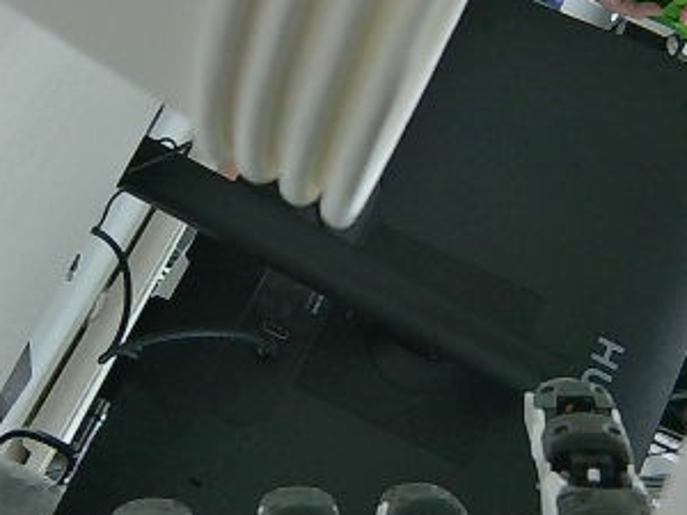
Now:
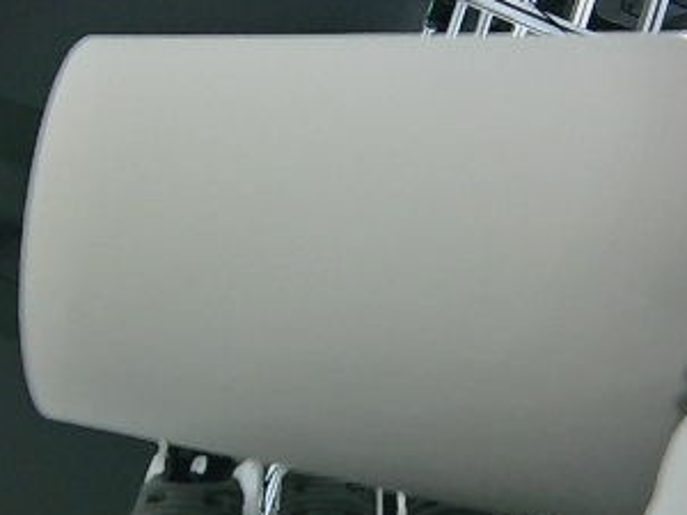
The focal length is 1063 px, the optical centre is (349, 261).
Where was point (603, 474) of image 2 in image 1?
out of view
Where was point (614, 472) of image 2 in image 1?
out of view
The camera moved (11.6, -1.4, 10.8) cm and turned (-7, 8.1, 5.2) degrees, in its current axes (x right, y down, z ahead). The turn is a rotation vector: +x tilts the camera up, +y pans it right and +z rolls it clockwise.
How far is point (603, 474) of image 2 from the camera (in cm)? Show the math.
Match in image 1: out of view, so can't triangulate
Estimated depth ≈ 12.1 cm
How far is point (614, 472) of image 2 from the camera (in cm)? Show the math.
Match in image 1: out of view, so can't triangulate
Estimated depth ≈ 12.0 cm
